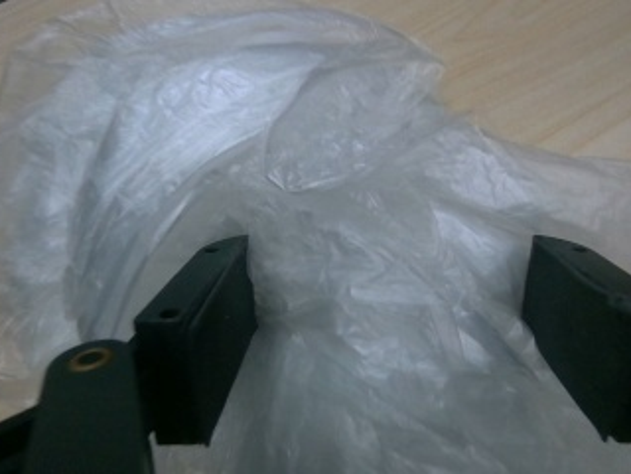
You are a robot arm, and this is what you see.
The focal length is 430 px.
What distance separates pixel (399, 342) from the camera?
3.9 inches
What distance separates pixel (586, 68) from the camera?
5.9 inches
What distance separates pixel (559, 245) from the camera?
3.5 inches
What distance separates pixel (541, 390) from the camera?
3.6 inches
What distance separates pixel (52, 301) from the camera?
5.3 inches
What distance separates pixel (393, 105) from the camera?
5.6 inches
